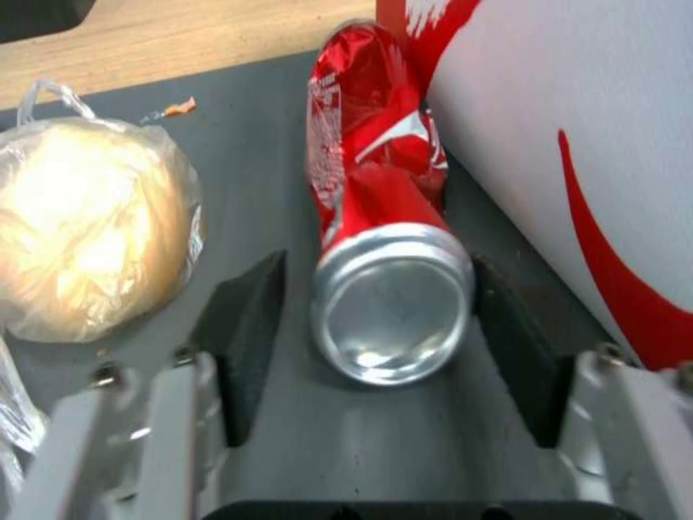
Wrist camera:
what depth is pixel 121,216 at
13.8 centimetres or so.

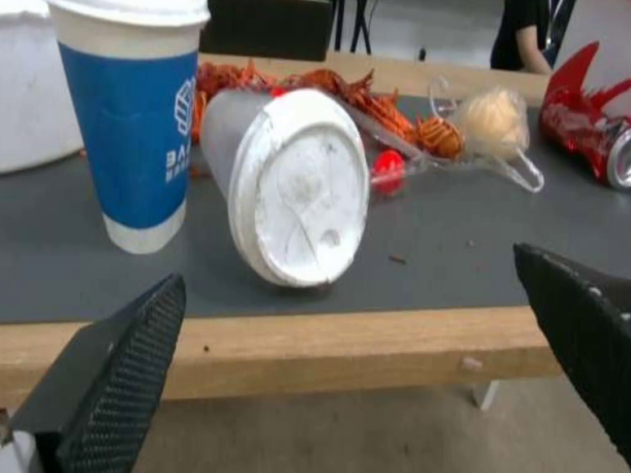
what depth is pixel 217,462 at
100.5 centimetres or so.

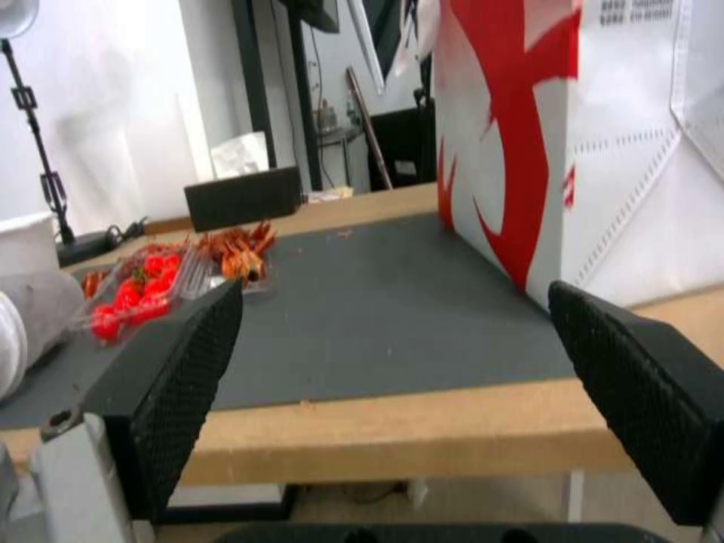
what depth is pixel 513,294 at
31.3 centimetres or so.

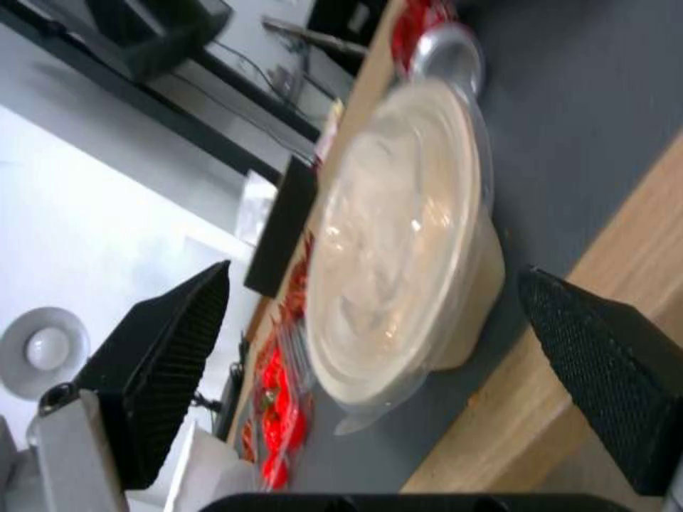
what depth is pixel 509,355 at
16.1 centimetres or so.

